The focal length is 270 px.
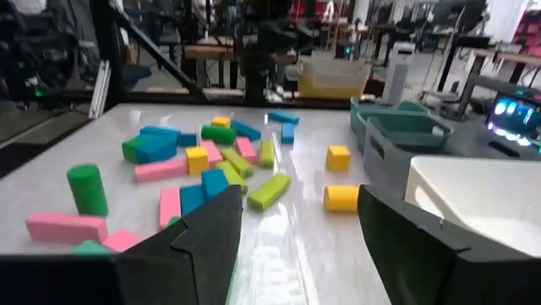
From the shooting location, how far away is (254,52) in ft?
1.74

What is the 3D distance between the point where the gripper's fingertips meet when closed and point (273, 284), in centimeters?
18.1

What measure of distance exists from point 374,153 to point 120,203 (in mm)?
361

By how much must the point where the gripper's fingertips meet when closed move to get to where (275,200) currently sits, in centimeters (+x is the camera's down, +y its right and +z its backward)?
(4.5, -0.4, -26.3)

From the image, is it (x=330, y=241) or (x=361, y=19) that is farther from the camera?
(x=361, y=19)

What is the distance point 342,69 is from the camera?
0.84 m

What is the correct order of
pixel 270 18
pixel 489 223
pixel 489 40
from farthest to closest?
pixel 489 40 → pixel 270 18 → pixel 489 223

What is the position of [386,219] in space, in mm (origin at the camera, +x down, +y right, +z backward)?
(20, 35, -83)

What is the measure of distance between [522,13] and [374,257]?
452.9 centimetres

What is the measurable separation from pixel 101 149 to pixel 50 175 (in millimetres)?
92

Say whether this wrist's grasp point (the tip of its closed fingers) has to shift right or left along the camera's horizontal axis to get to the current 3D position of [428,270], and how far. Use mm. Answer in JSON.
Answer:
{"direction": "right", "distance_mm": 27}

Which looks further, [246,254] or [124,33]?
[124,33]

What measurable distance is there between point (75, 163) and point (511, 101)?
141.40 inches

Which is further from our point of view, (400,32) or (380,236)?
(400,32)

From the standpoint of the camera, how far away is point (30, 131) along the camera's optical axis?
1.733ft

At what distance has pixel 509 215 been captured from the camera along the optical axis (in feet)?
1.16

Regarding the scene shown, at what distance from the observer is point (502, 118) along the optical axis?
2.81m

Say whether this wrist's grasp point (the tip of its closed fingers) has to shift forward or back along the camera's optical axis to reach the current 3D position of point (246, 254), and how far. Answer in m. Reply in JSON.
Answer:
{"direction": "forward", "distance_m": 0.178}

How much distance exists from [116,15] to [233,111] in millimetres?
340

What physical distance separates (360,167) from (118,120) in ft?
1.68

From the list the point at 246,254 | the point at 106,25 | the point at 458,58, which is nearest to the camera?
the point at 246,254

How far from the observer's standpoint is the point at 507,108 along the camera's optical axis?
2755 mm

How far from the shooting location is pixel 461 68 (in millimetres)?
3661

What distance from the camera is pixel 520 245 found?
1.036 ft

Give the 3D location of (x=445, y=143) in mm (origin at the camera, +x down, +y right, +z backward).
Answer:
(-17, 313, -487)

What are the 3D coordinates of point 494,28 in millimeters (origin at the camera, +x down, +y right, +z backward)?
(-1548, 2789, -3393)

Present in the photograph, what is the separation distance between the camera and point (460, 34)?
346.8 centimetres
